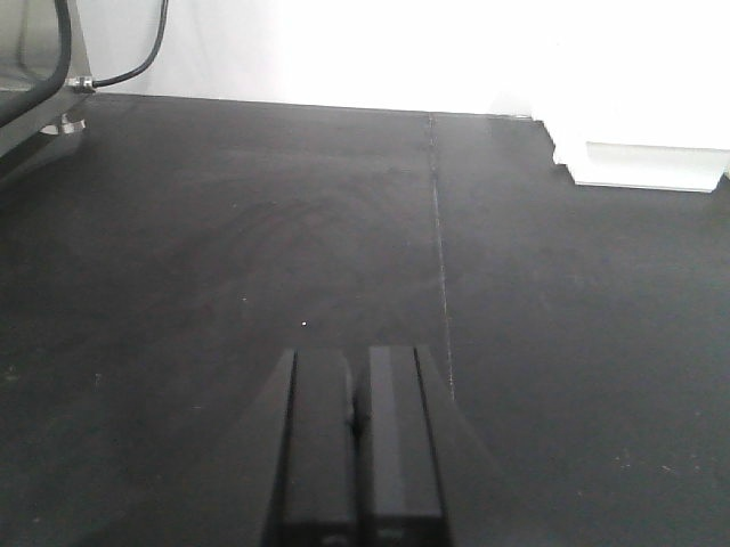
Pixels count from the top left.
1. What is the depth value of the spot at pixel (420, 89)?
722 millimeters.
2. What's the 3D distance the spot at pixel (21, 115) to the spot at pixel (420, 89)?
452 millimeters.
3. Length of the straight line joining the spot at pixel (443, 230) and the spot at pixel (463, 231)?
17 millimeters.
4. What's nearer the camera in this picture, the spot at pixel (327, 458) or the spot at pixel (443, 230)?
The spot at pixel (327, 458).
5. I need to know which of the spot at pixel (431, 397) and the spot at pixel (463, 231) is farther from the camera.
The spot at pixel (463, 231).
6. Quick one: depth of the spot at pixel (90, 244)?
439 millimeters.
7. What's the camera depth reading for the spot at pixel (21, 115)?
542 millimeters.
